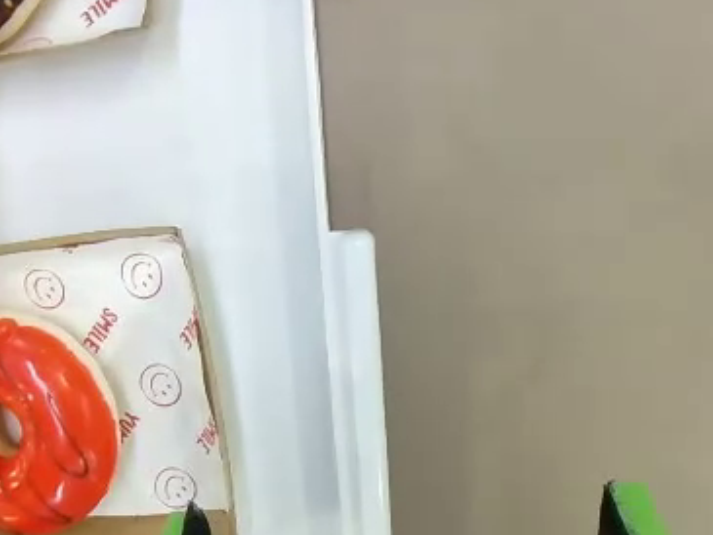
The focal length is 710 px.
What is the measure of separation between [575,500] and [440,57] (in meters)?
0.186

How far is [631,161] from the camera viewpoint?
0.258m

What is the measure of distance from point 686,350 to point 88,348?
0.239 meters

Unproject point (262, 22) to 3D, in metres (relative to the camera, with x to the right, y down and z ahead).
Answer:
(-0.033, -0.089, 0.245)

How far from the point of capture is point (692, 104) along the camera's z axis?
0.254 meters

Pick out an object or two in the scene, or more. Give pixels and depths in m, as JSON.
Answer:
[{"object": "red donut", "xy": [12, 424], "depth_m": 0.252}]

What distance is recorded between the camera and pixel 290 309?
0.257m

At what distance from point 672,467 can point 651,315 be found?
0.068 m

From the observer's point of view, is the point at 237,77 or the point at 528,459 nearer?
the point at 237,77

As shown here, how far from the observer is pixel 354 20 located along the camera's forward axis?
9.99 inches

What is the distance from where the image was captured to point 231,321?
0.852 feet

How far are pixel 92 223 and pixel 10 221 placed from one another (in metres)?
0.038

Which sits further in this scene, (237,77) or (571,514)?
(571,514)

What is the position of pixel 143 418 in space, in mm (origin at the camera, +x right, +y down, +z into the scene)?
(-84, 59, 266)

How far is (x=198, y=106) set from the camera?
25.1cm

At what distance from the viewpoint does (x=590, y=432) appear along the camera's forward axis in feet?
0.891

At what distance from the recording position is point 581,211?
10.27 inches

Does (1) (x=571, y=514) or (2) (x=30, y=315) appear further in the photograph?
(1) (x=571, y=514)
